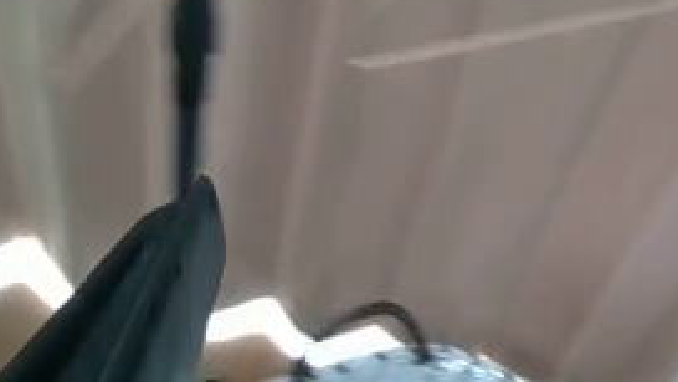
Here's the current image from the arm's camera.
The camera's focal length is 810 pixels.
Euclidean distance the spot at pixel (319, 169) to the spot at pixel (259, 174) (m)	0.082
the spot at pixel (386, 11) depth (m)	0.892
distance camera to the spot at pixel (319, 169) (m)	1.085
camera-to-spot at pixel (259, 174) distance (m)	1.104
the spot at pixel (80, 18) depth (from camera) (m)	0.957
